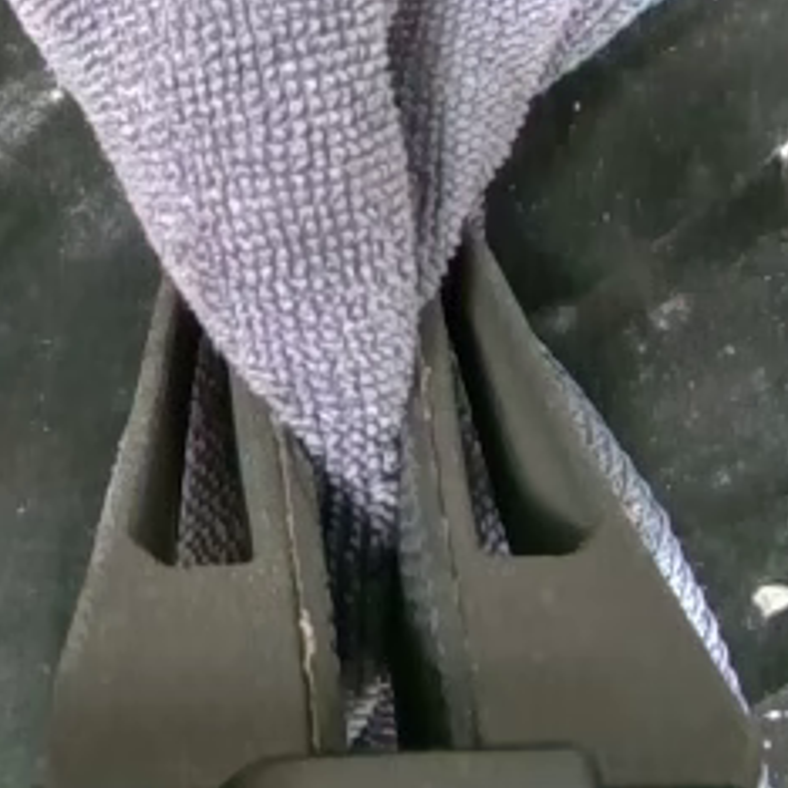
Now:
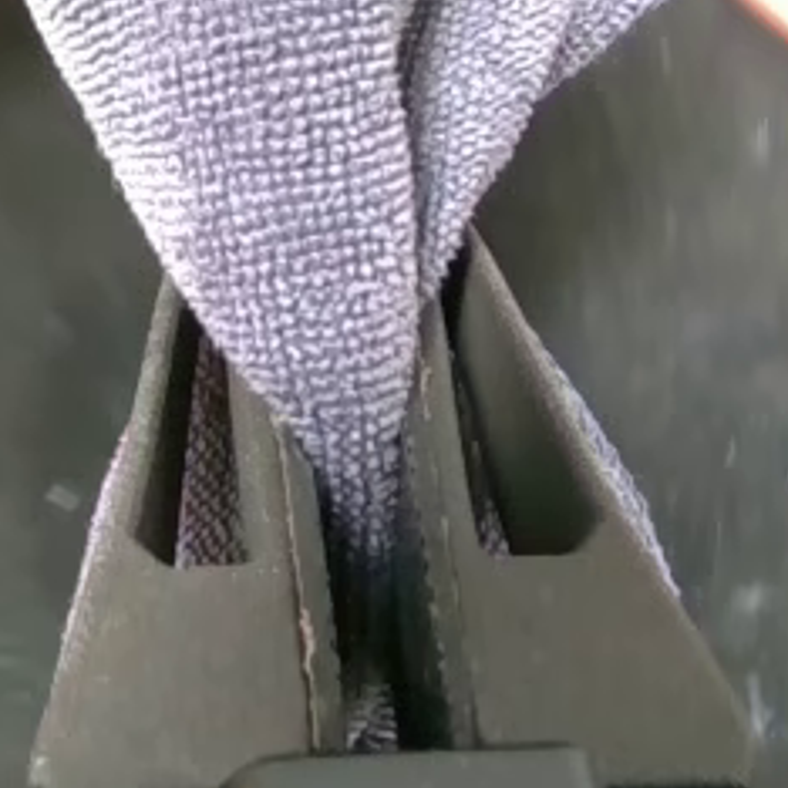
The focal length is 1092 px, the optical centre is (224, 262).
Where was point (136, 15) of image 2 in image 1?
moved
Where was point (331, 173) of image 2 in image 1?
moved
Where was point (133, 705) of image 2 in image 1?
on the gripper
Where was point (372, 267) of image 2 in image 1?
moved
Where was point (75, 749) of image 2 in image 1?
on the gripper
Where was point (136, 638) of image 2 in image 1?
on the gripper
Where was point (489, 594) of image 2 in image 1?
on the gripper
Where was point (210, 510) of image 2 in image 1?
on the gripper
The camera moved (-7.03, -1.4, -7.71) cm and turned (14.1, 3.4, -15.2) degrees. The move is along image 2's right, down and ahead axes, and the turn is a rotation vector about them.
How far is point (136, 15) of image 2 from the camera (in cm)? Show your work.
Match in image 1: it moved, so can't triangulate
Depth ≈ 7.8 cm
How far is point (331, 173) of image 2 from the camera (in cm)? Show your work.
Match in image 1: it moved, so can't triangulate
Depth ≈ 7.8 cm
